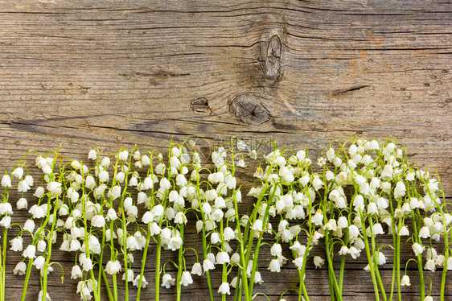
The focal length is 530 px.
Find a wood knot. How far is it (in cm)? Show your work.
Location: (271, 58)
Opposite edges: (271, 79), (272, 36)
Size in the image = sqrt((272 - 271)^2 + (79 - 36)^2) = 43 px
Actual size: about 2.5 cm
Distance = focal length * actual size / size in the image = 530 * 2.5 / 43 = 30.8 cm
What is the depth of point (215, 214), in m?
0.280
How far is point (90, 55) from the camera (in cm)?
31.1
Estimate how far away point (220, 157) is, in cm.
29.8
